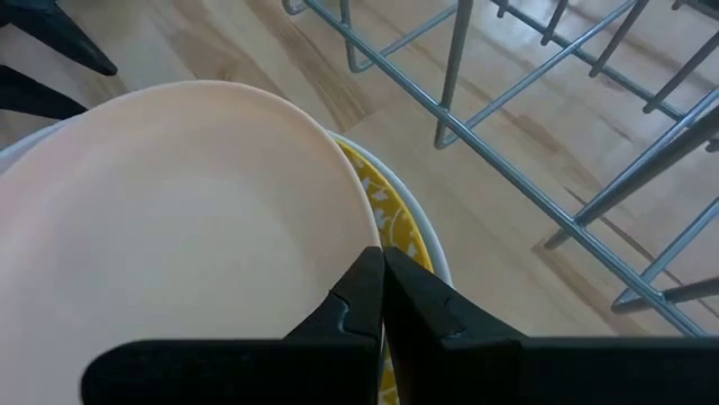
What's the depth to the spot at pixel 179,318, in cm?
About 14.6 cm

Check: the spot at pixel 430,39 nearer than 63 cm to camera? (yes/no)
Yes

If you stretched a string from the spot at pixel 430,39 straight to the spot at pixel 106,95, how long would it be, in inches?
About 9.7 in

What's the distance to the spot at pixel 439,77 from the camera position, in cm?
About 25.3 cm

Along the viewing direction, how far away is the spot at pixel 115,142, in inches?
About 6.3 in

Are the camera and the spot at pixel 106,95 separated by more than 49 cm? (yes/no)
No

